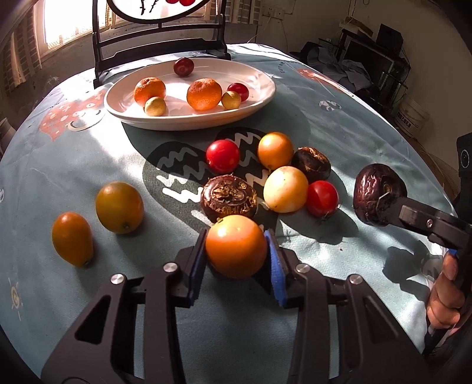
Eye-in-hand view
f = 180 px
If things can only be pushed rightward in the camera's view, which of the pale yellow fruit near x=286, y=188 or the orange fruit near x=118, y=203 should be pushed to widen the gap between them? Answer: The pale yellow fruit
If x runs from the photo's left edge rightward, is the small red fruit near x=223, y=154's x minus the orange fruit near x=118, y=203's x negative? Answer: No
